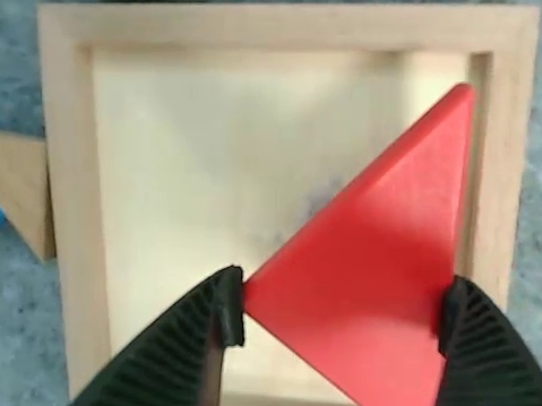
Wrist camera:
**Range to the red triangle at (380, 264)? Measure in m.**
0.111 m

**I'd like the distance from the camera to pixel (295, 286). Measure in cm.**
11.4 cm

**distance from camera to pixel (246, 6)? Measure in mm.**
122 mm

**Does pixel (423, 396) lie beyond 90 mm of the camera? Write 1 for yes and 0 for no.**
1

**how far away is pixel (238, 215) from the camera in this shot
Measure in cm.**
14.1 cm

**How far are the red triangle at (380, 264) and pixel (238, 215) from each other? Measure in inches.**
1.8 in

